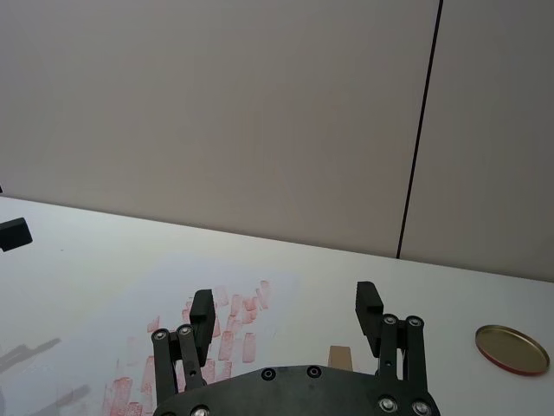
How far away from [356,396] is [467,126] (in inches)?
16.77

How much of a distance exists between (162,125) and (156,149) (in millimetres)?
45

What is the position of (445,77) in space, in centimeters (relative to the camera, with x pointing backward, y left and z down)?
(-41.1, -20.7, -15.9)

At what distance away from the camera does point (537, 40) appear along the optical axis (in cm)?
37.2

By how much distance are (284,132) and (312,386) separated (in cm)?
43.4

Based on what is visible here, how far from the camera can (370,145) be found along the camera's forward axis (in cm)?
46.8

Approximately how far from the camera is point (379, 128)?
45.7 centimetres

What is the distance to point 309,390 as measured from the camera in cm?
9.5

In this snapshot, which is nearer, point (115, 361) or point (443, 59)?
point (115, 361)

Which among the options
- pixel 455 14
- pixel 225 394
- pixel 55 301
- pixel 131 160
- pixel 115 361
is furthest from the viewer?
pixel 131 160

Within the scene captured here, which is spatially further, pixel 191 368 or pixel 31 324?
pixel 31 324

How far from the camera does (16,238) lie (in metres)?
0.321

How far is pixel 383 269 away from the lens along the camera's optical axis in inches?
19.00

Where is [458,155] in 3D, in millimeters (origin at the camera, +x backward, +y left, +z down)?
(-440, -238, -69)

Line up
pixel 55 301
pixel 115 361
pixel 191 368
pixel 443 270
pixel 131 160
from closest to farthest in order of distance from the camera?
pixel 191 368 < pixel 115 361 < pixel 55 301 < pixel 443 270 < pixel 131 160

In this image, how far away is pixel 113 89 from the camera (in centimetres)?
55.7

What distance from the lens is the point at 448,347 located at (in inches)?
14.28

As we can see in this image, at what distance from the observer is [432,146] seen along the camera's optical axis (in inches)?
17.51

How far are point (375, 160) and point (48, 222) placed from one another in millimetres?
573

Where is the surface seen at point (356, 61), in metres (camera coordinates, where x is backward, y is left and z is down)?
(-0.435, -0.103, -0.188)

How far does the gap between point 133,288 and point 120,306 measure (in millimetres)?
35

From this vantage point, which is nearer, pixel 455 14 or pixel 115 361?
pixel 115 361

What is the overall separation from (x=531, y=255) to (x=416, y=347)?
44.4cm
